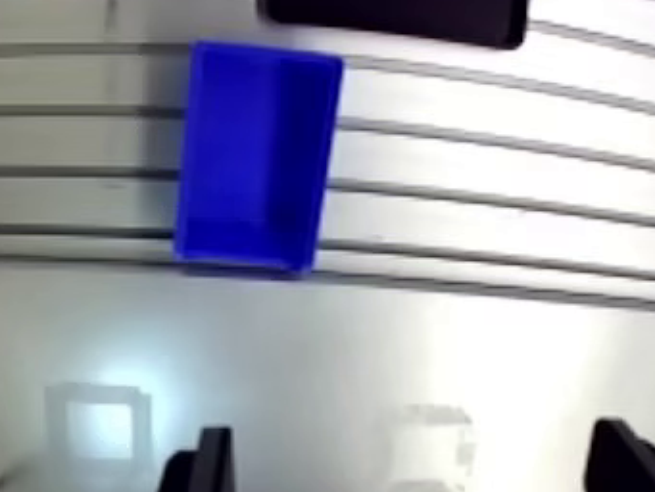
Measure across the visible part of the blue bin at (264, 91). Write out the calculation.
True span ≈ 16.9 cm
Edge pixels: (246, 264), (268, 48)
Span in pixels = √((268 - 246)² + (264 - 48)²) = 217 px
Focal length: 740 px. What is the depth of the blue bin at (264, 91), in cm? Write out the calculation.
Distance from the camera = focal length × true span / span in pixels = 740 × 16.9 / 217 = 57.6 cm
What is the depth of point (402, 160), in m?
0.57
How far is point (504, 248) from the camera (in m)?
0.60
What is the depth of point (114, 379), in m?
0.63
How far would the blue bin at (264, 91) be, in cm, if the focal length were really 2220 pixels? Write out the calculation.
Distance from the camera = focal length × true span / span in pixels = 2220 × 16.9 / 217 = 172.9 cm
